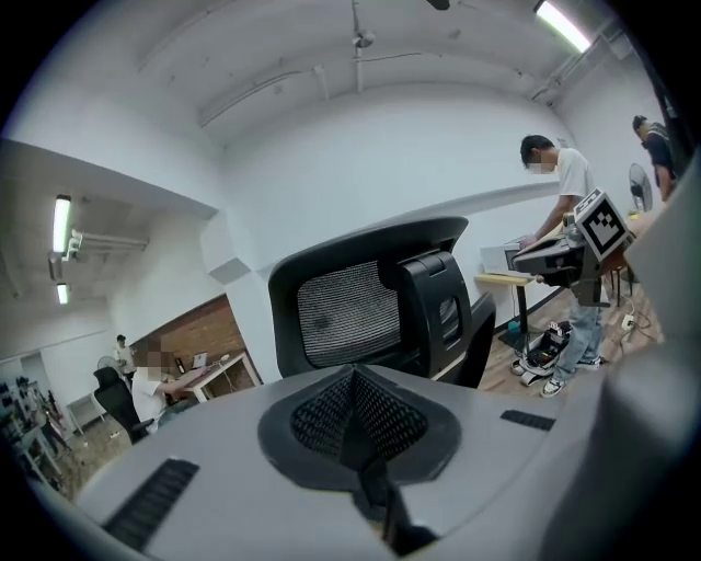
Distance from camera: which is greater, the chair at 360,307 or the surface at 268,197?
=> The surface at 268,197
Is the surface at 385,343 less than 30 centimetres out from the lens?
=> Yes
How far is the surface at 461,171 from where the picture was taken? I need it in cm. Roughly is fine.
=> 127 centimetres
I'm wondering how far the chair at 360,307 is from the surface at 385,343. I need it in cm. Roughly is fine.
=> 6 centimetres
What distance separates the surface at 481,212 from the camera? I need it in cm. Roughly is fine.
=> 138 centimetres
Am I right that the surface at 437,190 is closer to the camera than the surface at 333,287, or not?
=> No
